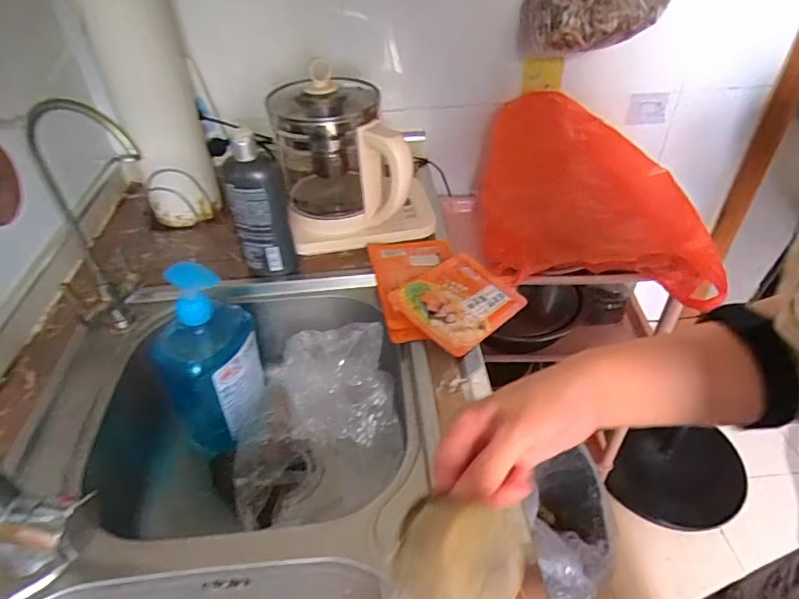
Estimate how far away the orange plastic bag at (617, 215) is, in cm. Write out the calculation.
Endpoints: (480, 249), (717, 249)
True size ~ 40.7 cm
Size in pixels = 717 - 480 = 237 px
Focal length ~ 510 px
Distance from the camera = focal length * true size / size in pixels = 510 * 40.7 / 237 = 87.6 cm
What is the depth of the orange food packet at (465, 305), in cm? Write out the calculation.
Endpoints: (424, 271), (489, 336)
True size ~ 12.0 cm
Size in pixels = sqrt((489 - 424)**2 + (336 - 271)**2) = 92 px
Distance from the camera = focal length * true size / size in pixels = 510 * 12.0 / 92 = 66.5 cm
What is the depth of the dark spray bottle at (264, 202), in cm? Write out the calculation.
Endpoints: (242, 128), (272, 277)
True size ~ 19.9 cm
Size in pixels = sqrt((272 - 242)**2 + (277 - 128)**2) = 152 px
Distance from the camera = focal length * true size / size in pixels = 510 * 19.9 / 152 = 66.8 cm
